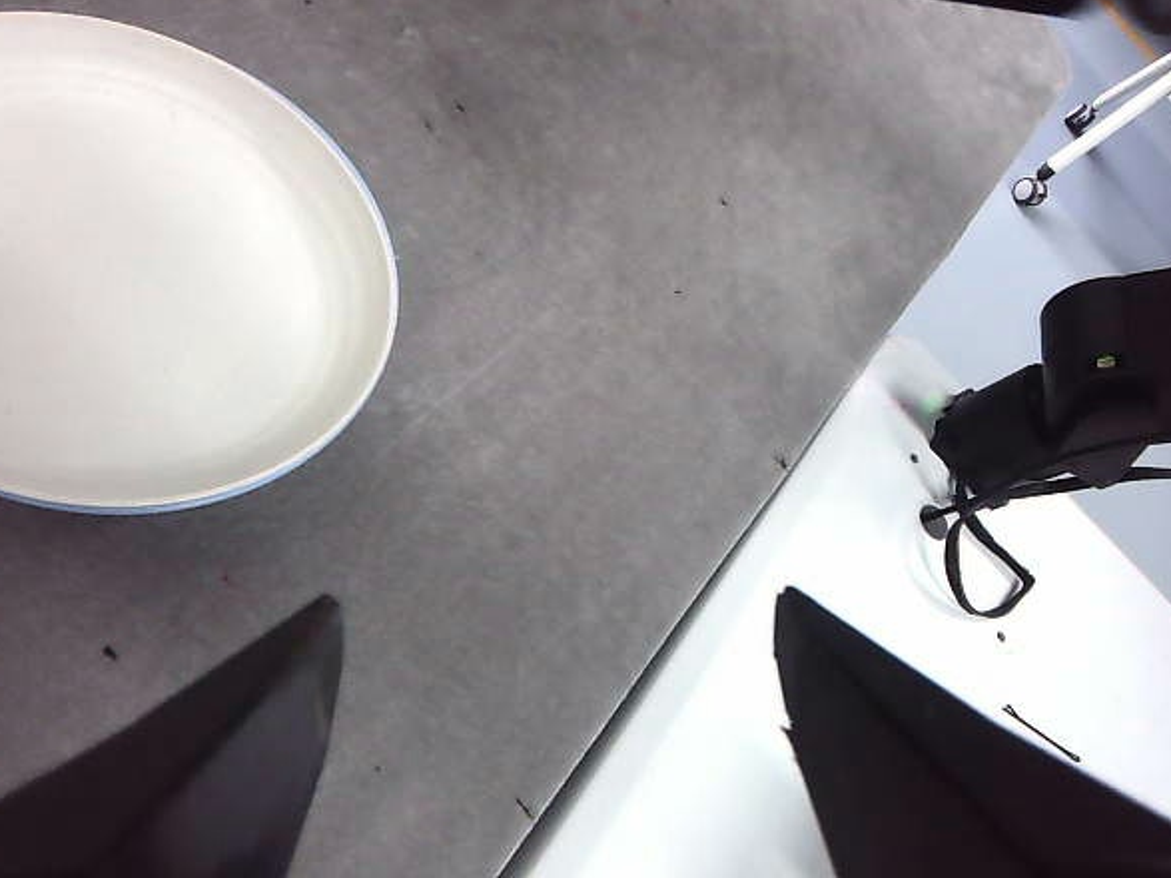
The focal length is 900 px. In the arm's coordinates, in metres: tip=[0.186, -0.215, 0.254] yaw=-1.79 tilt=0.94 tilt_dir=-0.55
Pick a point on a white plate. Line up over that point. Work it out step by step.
White plate: at (154, 268)
Going straight down, the gripper lands at: (287, 799)
Gap right in the picture ≈ -0.078 m
Gap up in the picture ≈ 0.168 m
Picture right, in the arm's axes = (cos(yaw), sin(yaw)) = (cos(-1.79), sin(-1.79)) = (-0.217, -0.976)
Picture up, in the arm's axes = (-sin(yaw), cos(yaw)) = (0.976, -0.217)
Move = gap right × picture right + gap up × picture up = -0.078 × (-0.217, -0.976) + 0.168 × (0.976, -0.217) = (0.181, 0.040) m
New position = tip + move = (0.186, -0.215) + (0.181, 0.040) = (0.367, -0.175) m
Length of the move = √(0.181² + 0.040²) = 0.185 m
Lined up before moving (within 0.02 m)? 0.185 ≥ 0.02, so no
